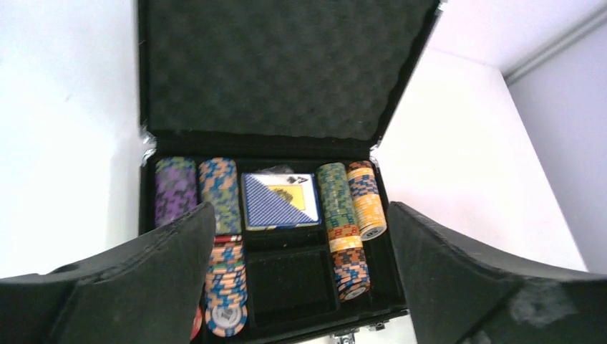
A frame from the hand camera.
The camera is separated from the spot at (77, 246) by 11.4 inches.
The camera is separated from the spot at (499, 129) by 26.5 inches.
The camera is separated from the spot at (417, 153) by 20.9 inches.
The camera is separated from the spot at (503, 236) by 21.1 inches.
